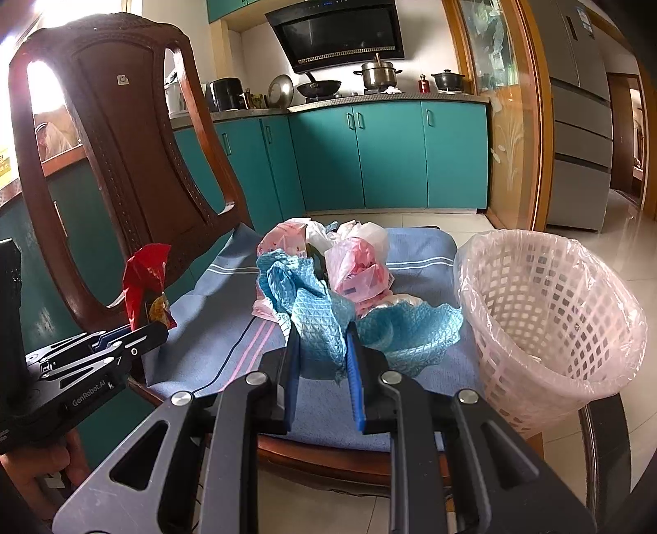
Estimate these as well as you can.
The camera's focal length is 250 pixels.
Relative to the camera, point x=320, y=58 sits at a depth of 1.4 m.
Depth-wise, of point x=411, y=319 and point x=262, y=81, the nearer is point x=411, y=319.
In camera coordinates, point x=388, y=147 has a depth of 1.4 m.
